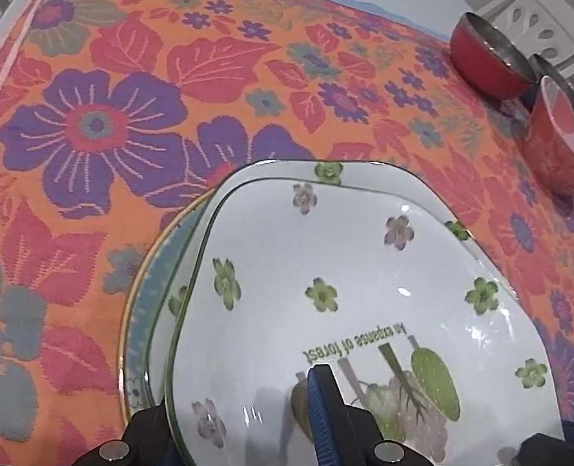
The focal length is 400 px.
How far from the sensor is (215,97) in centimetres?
25.1

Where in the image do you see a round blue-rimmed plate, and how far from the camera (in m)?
(152,289), 0.140 m

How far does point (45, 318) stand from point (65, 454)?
0.196 feet

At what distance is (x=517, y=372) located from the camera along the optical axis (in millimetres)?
171

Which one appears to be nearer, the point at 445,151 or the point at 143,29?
the point at 143,29

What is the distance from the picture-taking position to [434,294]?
0.634ft

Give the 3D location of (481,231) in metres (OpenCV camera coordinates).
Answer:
(0.153, -0.004, 0.286)

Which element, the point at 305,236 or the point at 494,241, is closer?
the point at 305,236

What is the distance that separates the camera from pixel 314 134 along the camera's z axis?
0.870 feet

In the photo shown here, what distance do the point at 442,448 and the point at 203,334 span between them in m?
0.119

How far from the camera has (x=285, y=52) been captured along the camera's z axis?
0.307 metres

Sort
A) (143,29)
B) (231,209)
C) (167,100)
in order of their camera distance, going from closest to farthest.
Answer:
(231,209), (167,100), (143,29)

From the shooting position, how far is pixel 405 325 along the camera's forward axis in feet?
0.599

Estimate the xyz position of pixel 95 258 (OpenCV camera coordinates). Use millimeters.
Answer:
(-89, 11, 170)

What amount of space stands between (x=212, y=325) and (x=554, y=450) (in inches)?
5.92

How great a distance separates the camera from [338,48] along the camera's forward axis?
13.52 inches

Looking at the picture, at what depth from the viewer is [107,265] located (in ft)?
0.559

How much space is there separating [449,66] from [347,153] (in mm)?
272
